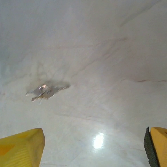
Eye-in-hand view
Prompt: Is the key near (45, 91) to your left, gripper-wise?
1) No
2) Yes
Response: 2) Yes

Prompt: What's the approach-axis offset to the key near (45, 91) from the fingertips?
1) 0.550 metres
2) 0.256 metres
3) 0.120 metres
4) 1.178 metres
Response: 3) 0.120 metres

